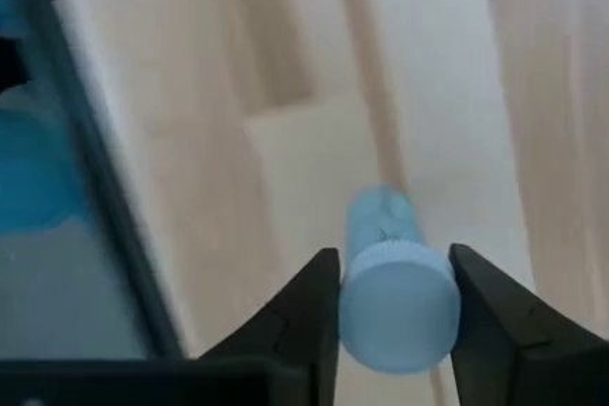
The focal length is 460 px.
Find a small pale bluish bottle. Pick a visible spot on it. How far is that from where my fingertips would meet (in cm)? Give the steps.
Where the fingertips would meet: pixel (382, 270), depth ≈ 10.9 cm
Small pale bluish bottle: pixel (399, 302), depth ≈ 8.9 cm
Forward = object depth − fingertip depth = 8.9 − 10.9 = -2.0 cm
Right of the fingertips ≈ 0.1 cm
Down from the fingertips ≈ 0.3 cm
Total distance = √(forward² + right² + down²) = √((-2.0)² + 0.1² + 0.3²) = 2.0 cm
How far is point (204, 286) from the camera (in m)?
0.183
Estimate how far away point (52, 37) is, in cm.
16.5
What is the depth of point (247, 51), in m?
0.156
